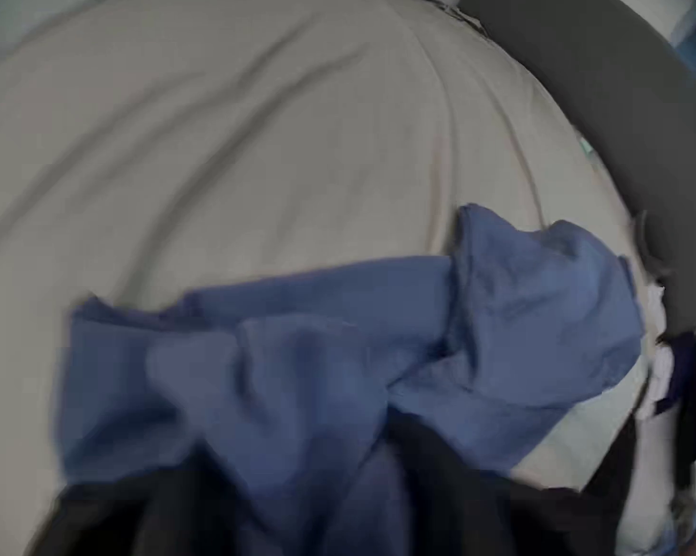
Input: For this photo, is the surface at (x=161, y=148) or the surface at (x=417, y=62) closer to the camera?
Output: The surface at (x=161, y=148).
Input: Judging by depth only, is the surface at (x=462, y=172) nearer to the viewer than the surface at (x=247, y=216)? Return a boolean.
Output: False
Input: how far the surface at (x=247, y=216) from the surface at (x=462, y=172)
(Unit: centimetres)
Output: 19.7 centimeters.
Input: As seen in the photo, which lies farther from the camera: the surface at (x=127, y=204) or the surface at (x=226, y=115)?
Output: The surface at (x=226, y=115).
